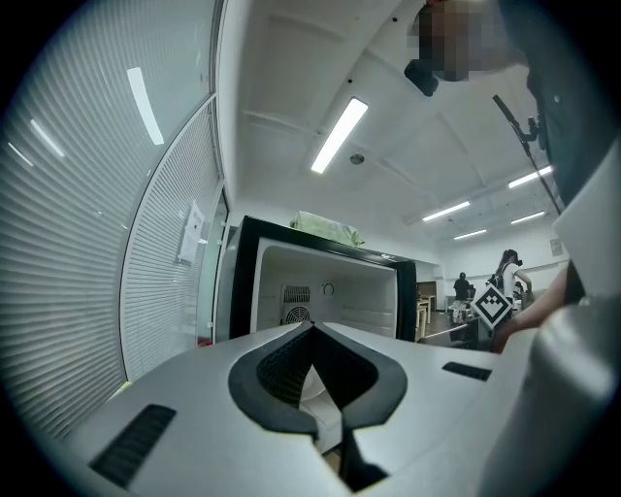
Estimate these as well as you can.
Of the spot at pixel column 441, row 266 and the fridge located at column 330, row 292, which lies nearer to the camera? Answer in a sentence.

For the spot at pixel column 441, row 266 versus the fridge located at column 330, row 292, closer to the camera is the fridge located at column 330, row 292.

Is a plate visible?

No

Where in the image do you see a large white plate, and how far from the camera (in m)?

I can't see the large white plate here.

